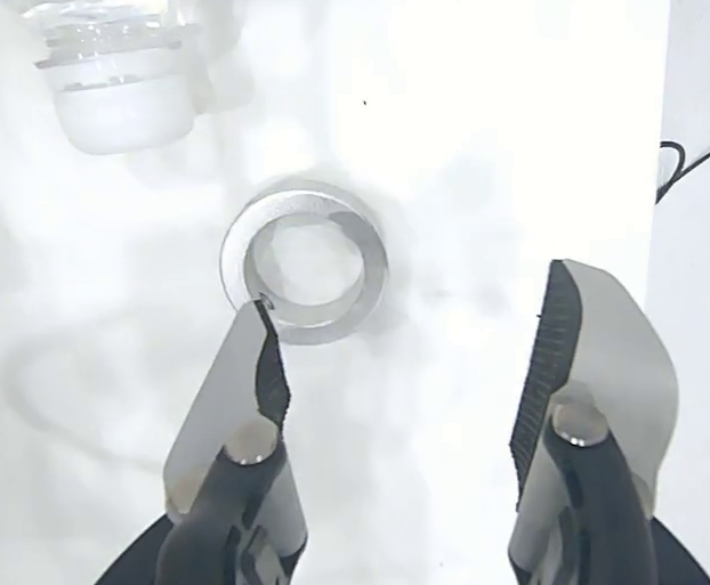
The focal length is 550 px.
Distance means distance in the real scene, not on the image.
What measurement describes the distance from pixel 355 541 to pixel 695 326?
0.798 meters

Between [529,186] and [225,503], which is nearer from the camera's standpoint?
[225,503]

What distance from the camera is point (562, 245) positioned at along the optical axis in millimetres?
180

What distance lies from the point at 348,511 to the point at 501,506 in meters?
0.063

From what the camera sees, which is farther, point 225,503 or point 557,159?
point 557,159

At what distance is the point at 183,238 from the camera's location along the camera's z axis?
18.1 cm

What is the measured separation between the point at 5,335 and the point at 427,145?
0.150 m

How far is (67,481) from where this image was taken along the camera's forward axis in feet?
0.724

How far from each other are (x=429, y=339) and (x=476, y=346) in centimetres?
1.7

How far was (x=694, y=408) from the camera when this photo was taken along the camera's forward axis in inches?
34.99

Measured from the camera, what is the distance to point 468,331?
0.193m

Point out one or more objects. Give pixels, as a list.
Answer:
- small shiny metal ring [305,260]

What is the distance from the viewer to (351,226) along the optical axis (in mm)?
170

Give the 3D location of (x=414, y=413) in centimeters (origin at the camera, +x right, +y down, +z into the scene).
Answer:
(2.1, 4.7, 20.8)

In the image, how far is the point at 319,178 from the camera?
0.565 ft

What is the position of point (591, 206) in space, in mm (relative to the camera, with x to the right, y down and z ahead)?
(77, -26, 175)

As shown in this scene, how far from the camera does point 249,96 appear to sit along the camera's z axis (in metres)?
0.163

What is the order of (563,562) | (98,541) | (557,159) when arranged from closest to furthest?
(563,562) → (557,159) → (98,541)
